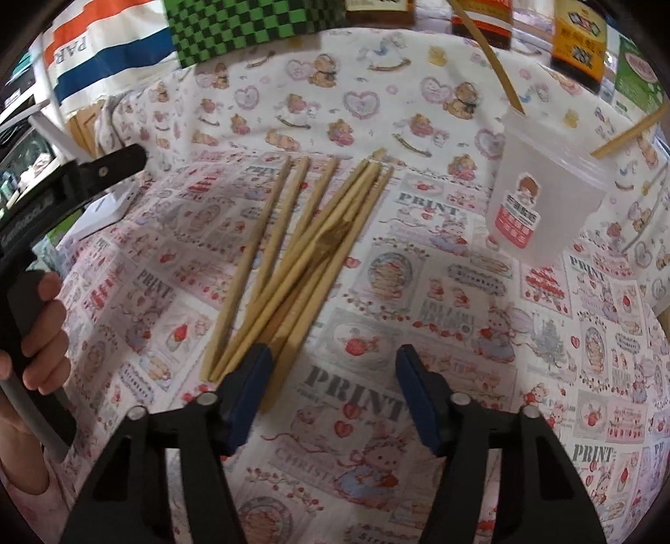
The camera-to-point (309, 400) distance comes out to 119 mm.
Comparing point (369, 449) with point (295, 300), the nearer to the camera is point (369, 449).
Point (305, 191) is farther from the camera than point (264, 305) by 70 mm.
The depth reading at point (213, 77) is 208 mm.
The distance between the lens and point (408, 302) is 149 mm.
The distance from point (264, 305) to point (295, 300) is 20 mm.
